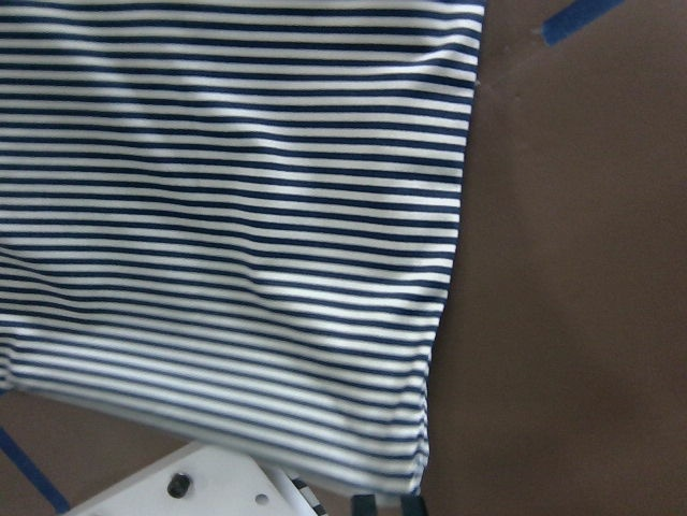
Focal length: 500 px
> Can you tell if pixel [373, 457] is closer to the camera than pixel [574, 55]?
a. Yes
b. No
b. No
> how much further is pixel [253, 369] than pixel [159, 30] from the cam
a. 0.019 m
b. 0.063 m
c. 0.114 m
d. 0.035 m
d. 0.035 m
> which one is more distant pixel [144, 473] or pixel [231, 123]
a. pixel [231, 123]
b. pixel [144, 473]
b. pixel [144, 473]
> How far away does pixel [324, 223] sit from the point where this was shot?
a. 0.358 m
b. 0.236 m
b. 0.236 m
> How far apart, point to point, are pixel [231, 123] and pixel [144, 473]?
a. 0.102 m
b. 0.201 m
b. 0.201 m
